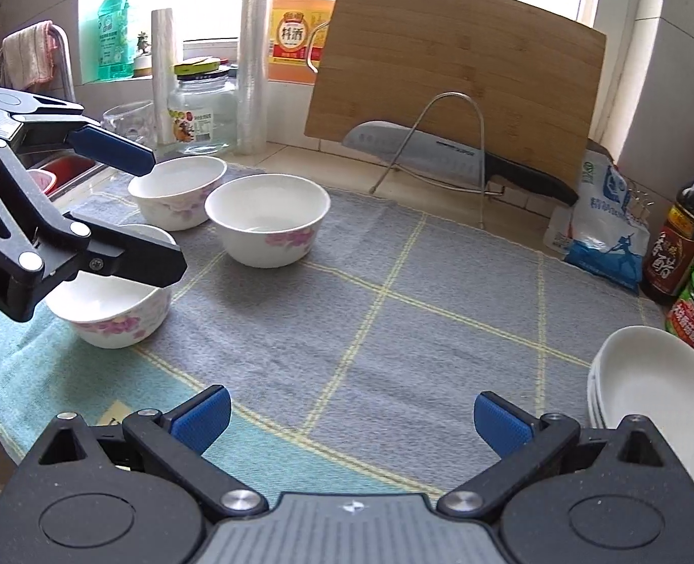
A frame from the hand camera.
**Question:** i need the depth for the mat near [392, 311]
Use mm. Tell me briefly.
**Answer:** 313 millimeters, roughly.

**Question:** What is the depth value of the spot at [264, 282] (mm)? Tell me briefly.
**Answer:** About 326 millimeters from the camera.

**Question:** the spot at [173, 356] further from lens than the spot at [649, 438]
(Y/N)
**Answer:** Y

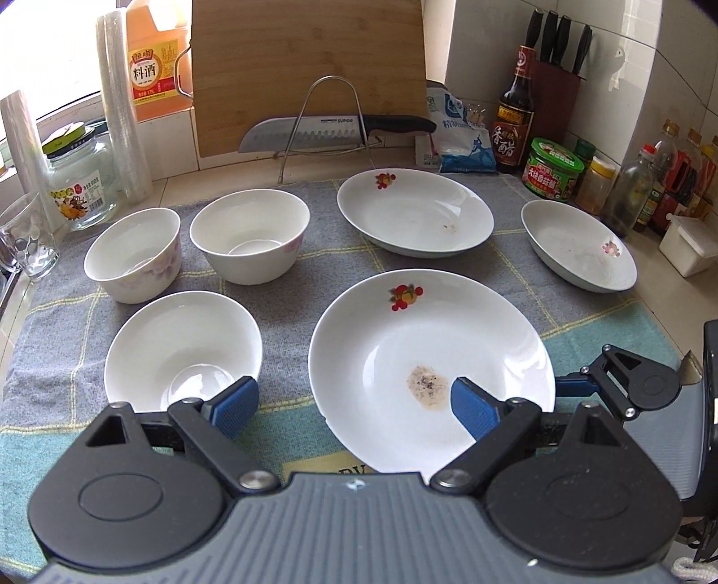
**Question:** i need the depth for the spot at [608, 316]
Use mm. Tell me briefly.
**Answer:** 309 millimeters, roughly.

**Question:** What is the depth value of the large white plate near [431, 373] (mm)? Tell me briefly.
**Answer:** About 247 millimeters from the camera.

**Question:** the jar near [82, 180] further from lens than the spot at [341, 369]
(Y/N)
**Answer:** Y

